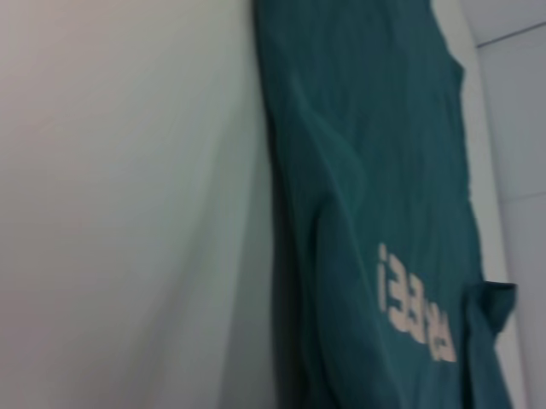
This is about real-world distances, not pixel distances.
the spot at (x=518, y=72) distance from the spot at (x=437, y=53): 18.0 inches
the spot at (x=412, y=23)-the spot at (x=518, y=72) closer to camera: the spot at (x=412, y=23)
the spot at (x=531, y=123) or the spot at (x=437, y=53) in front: the spot at (x=437, y=53)
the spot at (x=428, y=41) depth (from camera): 26.0 inches
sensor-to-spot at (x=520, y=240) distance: 36.2 inches
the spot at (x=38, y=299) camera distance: 5.4 inches
